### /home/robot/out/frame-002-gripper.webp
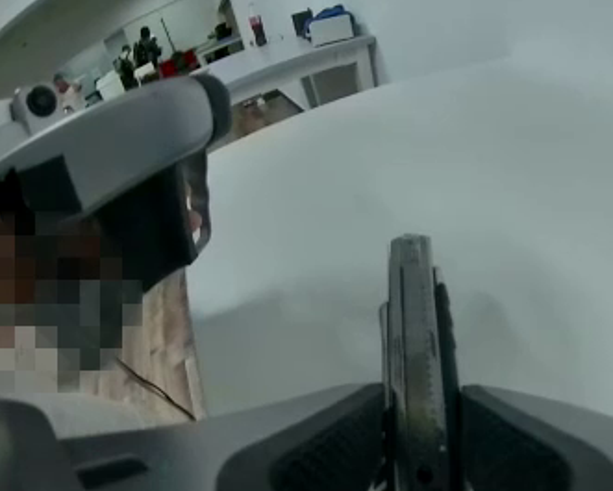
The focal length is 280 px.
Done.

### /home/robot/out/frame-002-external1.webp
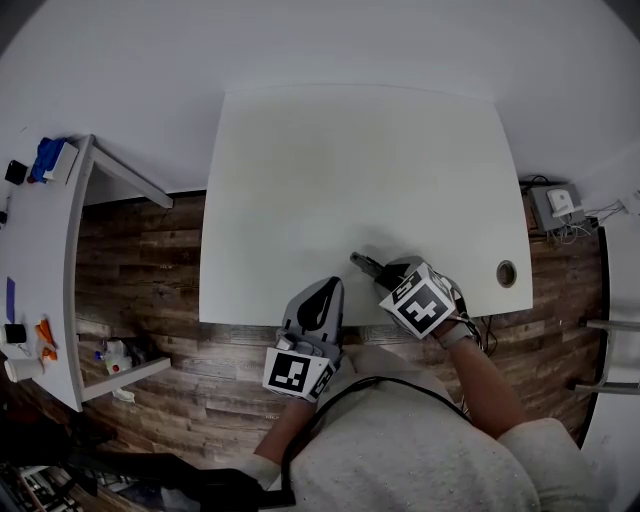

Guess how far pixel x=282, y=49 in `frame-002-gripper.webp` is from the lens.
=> Approx. 1038 millimeters
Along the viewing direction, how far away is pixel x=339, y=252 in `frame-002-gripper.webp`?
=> Approx. 202 millimeters
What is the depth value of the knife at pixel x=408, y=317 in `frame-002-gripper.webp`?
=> Approx. 109 millimeters
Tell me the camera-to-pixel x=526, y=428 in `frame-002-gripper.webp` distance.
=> Approx. 52 millimeters
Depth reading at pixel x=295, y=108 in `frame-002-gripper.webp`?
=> Approx. 2530 millimeters
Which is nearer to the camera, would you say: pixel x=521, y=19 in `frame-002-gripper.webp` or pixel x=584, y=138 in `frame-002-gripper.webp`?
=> Pixel x=584, y=138 in `frame-002-gripper.webp`
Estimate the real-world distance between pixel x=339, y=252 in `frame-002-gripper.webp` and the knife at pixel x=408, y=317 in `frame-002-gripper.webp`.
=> Approx. 98 millimeters
